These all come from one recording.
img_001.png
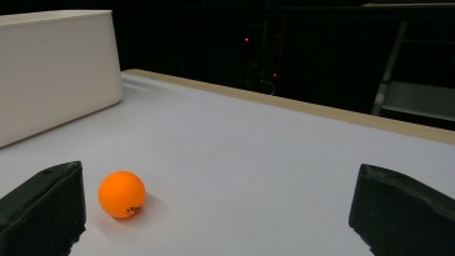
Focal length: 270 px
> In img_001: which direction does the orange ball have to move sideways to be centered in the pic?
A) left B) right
B
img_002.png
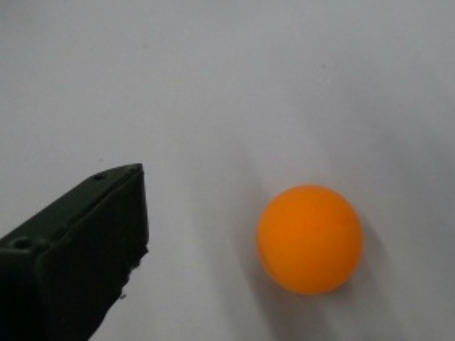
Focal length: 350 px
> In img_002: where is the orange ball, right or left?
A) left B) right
B
